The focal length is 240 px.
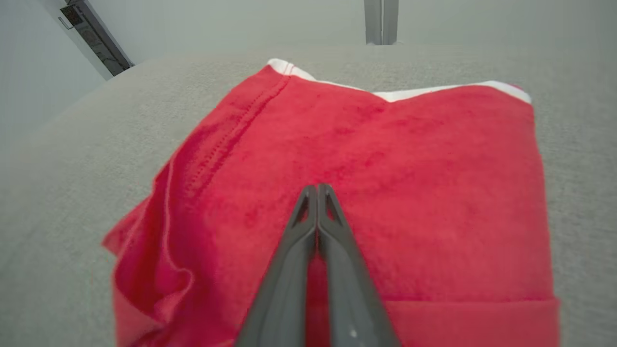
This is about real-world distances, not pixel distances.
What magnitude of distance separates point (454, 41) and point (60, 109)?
1080 millimetres

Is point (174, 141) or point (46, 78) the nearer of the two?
point (174, 141)

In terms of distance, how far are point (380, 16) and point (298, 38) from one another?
219mm

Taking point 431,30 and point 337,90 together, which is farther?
point 431,30

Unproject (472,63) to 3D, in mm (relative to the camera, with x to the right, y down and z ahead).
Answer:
(155, -102, 218)

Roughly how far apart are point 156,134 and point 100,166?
0.06 m

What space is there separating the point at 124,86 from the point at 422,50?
0.43m

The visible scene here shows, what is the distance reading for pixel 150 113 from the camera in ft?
0.90

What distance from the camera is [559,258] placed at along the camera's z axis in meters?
0.10

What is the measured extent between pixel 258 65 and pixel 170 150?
0.16 m

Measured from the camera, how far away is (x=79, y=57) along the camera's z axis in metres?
0.70

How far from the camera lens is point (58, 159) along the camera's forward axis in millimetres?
259

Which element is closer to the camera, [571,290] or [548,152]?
[571,290]

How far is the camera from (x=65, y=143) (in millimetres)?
283

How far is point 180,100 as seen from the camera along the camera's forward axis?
277 millimetres

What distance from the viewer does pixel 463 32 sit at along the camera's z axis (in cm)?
49.1

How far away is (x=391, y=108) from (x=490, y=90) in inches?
1.90

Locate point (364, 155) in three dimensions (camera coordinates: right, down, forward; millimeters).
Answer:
(29, -9, 120)

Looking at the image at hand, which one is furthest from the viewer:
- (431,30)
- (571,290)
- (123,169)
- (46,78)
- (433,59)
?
(46,78)

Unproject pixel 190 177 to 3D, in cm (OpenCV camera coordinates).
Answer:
(-6.0, 0.2, 12.3)

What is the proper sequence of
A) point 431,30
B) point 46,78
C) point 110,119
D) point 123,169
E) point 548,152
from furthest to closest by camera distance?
point 46,78 > point 431,30 > point 110,119 > point 123,169 > point 548,152

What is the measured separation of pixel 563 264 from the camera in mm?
98

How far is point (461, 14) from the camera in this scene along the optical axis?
47.0cm
